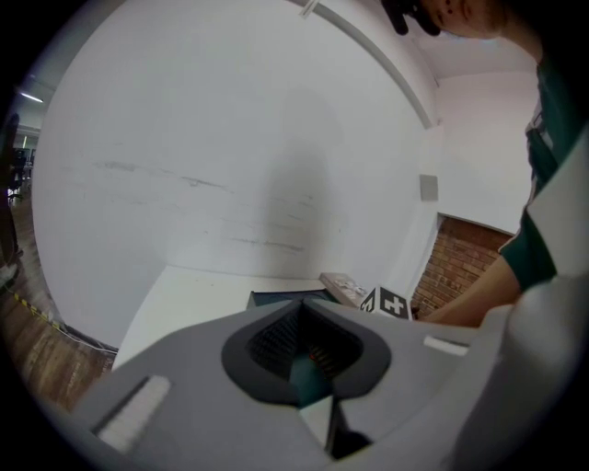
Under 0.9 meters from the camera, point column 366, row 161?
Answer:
Yes.
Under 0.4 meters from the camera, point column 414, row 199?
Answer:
No.
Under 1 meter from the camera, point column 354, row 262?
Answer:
Yes.
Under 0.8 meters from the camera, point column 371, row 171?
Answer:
Yes.
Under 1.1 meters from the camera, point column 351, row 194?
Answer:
Yes.
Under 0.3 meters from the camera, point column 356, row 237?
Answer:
No.
